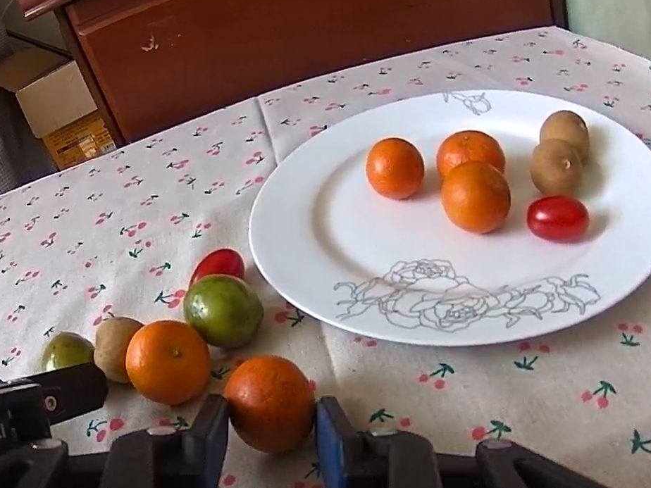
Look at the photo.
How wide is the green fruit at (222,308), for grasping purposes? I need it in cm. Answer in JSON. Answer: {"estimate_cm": 3.1}
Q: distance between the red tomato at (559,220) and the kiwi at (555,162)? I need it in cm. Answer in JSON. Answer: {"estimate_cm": 3.5}
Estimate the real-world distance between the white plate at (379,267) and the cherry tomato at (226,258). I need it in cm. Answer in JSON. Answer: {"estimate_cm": 6.9}
